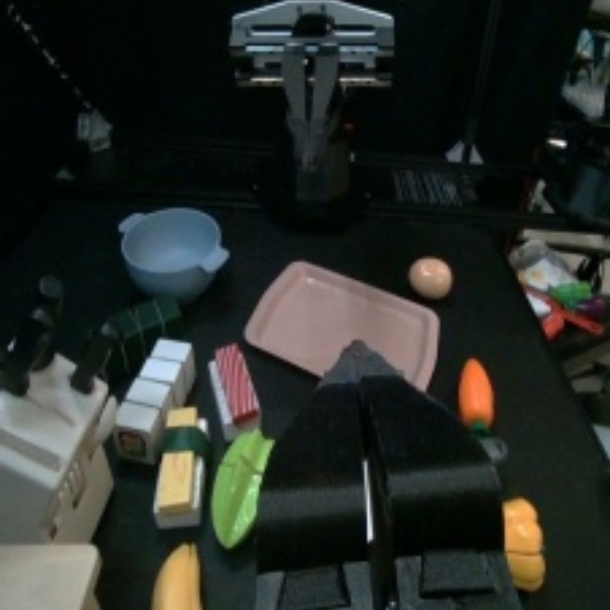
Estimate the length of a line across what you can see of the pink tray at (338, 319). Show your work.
Physical size ≈ 20.8 cm
Edges: (261, 301), (433, 364)
Size in pixels = √((433 − 261)² + (364 − 301)²) = 183 px
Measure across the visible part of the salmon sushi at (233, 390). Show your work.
Physical size ≈ 3.8 cm
Edges: (213, 396), (252, 386)
Size in pixels = √((252 − 213)² + (396 − 386)²) = 40 px
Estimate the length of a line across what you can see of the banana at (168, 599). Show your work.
Physical size ≈ 3.0 cm
Edges: (151, 602), (197, 594)
Size in pixels = √((197 − 151)² + (602 − 594)²) = 47 px
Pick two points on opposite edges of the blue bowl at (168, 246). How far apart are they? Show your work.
Physical size ≈ 11.0 cm
Edges: (170, 208), (180, 299)
Size in pixels = √((180 − 170)² + (299 − 208)²) = 92 px
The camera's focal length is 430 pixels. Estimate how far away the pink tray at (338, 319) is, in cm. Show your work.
Distance from the camera = focal length × physical size ÷ size in pixels = 430 × 20.8 ÷ 183 = 48.9 cm
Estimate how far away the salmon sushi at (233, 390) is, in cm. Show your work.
Distance from the camera = focal length × physical size ÷ size in pixels = 430 × 3.8 ÷ 40 = 40.9 cm
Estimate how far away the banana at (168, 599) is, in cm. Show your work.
Distance from the camera = focal length × physical size ÷ size in pixels = 430 × 3.0 ÷ 47 = 27.4 cm
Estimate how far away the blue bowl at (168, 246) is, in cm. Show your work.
Distance from the camera = focal length × physical size ÷ size in pixels = 430 × 11.0 ÷ 92 = 51.4 cm
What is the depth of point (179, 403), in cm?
39.9
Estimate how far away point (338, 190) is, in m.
0.65
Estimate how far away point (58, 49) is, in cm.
63.9
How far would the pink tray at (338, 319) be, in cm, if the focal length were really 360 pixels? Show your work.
Distance from the camera = focal length × physical size ÷ size in pixels = 360 × 20.8 ÷ 183 = 40.9 cm
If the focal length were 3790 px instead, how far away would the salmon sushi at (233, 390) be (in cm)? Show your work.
Distance from the camera = focal length × physical size ÷ size in pixels = 3790 × 3.8 ÷ 40 = 360.1 cm
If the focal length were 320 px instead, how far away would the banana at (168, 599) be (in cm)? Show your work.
Distance from the camera = focal length × physical size ÷ size in pixels = 320 × 3.0 ÷ 47 = 20.4 cm
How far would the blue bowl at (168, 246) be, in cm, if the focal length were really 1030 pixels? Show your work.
Distance from the camera = focal length × physical size ÷ size in pixels = 1030 × 11.0 ÷ 92 = 123.2 cm
